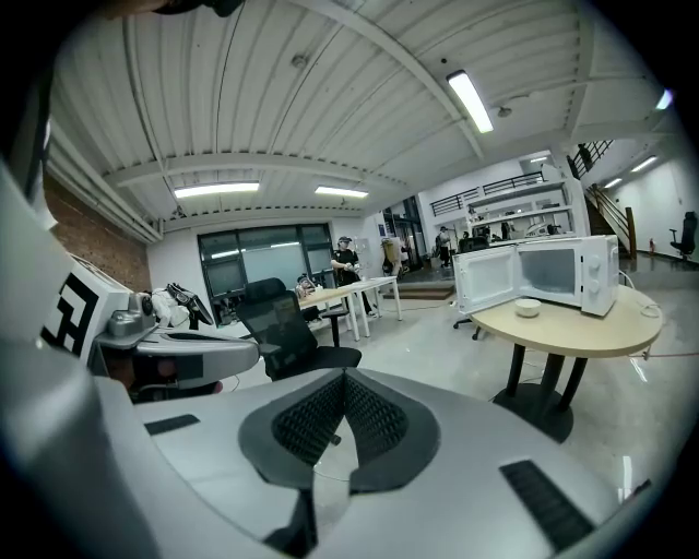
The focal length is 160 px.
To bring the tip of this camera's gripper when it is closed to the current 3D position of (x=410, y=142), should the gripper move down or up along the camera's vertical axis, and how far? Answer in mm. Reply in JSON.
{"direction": "up", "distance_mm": 2414}

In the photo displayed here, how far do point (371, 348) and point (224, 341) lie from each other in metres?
2.084

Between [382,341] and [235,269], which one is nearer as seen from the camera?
[382,341]

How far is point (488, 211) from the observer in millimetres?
2309

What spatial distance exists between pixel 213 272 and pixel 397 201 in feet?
15.872

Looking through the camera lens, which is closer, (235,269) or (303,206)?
(235,269)

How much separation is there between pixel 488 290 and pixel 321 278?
168.54 inches

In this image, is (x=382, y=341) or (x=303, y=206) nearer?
(x=382, y=341)

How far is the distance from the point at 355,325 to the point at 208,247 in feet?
11.776

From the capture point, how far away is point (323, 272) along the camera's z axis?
15.430 ft

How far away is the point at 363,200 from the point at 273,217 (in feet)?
8.015

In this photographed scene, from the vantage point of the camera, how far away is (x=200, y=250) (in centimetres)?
289.8

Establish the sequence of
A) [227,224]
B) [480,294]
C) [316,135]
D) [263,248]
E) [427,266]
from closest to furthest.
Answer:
[480,294] → [316,135] → [227,224] → [263,248] → [427,266]

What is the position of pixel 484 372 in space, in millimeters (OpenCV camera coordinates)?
(1165, 709, 1055)

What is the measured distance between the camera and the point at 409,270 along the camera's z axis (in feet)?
18.238

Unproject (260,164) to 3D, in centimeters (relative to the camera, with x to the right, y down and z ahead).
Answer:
(-113.1, -166.0, 176.9)

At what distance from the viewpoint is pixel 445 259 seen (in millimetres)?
5202

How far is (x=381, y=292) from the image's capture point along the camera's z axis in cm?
493.7

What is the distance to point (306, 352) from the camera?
1276 millimetres

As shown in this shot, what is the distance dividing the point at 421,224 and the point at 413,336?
5.074m

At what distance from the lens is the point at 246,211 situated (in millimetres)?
3209

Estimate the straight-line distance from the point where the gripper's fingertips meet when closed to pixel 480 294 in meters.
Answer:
0.752

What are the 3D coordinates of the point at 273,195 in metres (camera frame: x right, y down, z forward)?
(-1.475, -1.906, 3.005)

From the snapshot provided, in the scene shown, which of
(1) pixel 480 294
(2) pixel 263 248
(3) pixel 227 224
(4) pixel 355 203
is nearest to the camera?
(1) pixel 480 294

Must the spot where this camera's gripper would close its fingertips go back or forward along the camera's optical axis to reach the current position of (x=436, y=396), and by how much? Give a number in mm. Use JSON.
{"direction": "back", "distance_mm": 44}

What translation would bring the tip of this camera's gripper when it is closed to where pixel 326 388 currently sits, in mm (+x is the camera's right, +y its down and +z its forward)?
(-4, 4, -20)

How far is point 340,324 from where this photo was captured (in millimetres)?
3159
